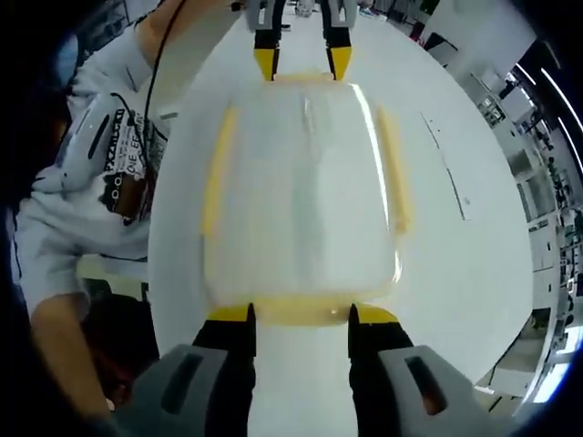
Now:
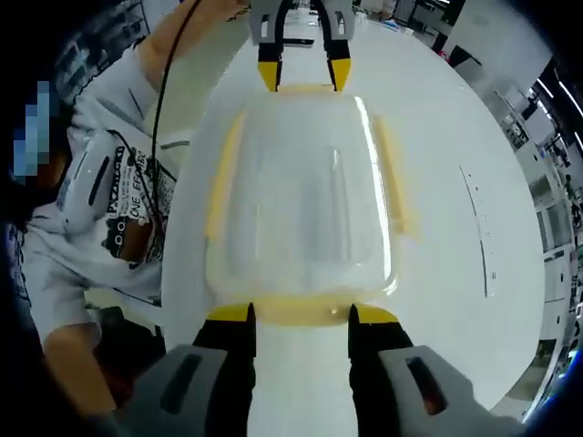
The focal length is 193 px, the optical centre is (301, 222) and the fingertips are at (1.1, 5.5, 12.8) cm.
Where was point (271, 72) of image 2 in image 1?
[267, 60]
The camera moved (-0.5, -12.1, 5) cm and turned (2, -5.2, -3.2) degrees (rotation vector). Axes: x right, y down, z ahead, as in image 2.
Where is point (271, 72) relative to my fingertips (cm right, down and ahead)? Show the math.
Same point in image 1: (267, 60)
Lens distortion: too large to triangulate
Depth by eye ≈ 15.2 cm
Right of the camera ≈ -3.2 cm
Down from the camera ≈ -15.5 cm
From the fingertips = (right, down, depth) - fingertips = (-3.2, -15.5, 15.2) - (1.1, 5.5, 12.8) = (-4.3, -21.0, 2.4) cm
Between the fingers? no
